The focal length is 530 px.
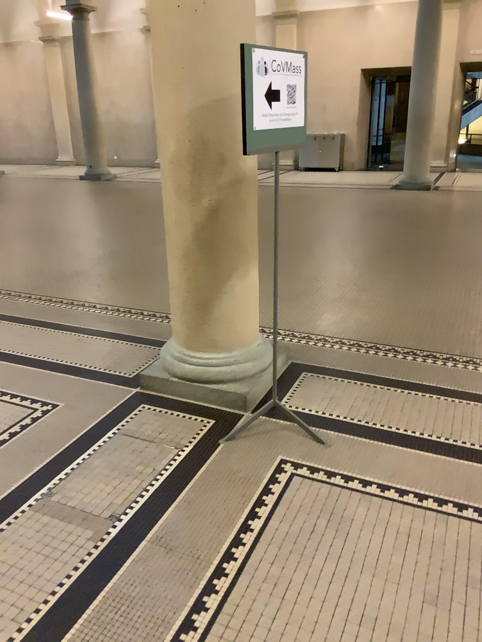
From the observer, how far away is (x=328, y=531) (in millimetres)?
2123

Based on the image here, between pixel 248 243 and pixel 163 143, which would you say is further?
pixel 248 243

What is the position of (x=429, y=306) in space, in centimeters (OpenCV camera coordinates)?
(158, -7, 445)

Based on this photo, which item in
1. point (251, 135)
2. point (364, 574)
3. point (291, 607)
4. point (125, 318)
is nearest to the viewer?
point (291, 607)

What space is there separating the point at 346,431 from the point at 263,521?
0.79 meters

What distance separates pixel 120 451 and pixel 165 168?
1.47 meters

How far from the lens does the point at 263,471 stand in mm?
2482

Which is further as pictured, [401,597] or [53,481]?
[53,481]

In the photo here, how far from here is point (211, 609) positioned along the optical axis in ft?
5.92

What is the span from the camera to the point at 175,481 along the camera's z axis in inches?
95.7

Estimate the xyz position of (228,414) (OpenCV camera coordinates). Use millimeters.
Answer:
(-64, 557, 2969)

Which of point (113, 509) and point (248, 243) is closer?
point (113, 509)

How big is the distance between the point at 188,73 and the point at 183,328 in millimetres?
1376

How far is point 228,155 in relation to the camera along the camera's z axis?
107 inches

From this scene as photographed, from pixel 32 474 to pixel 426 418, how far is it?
202cm

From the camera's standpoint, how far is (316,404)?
3.07 metres

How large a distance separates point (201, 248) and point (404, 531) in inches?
66.3

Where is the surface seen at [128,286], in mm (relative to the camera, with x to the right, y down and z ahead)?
(-1049, -263, 4996)

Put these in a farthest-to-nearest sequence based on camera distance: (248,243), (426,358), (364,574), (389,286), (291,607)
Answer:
1. (389,286)
2. (426,358)
3. (248,243)
4. (364,574)
5. (291,607)

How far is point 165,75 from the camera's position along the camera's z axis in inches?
104

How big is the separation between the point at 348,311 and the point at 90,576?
3083 mm

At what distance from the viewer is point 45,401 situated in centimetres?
315

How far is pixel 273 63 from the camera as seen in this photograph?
2234 mm
